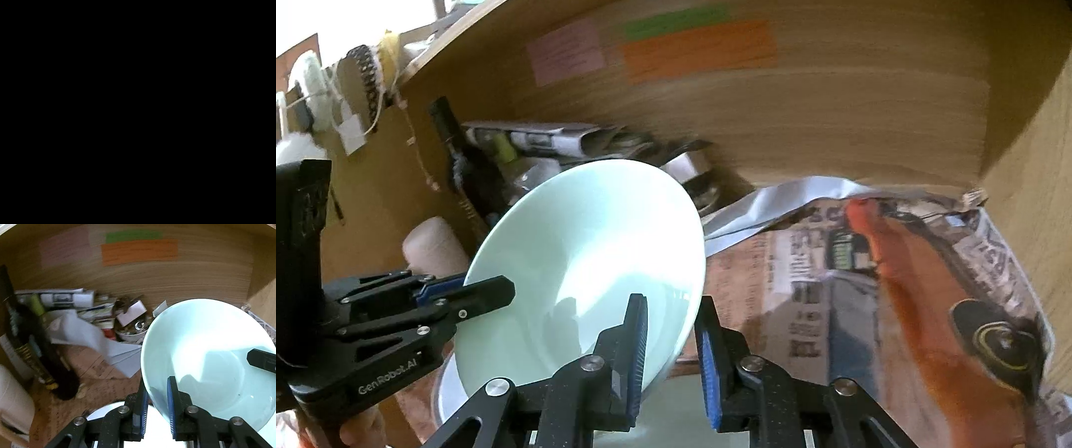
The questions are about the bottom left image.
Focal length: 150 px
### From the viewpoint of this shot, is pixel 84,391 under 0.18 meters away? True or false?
false

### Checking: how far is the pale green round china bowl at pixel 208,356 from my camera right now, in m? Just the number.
0.150

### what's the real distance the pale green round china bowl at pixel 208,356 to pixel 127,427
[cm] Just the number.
12.3

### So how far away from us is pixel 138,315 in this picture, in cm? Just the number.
36.8

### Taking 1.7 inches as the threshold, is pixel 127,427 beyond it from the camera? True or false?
true

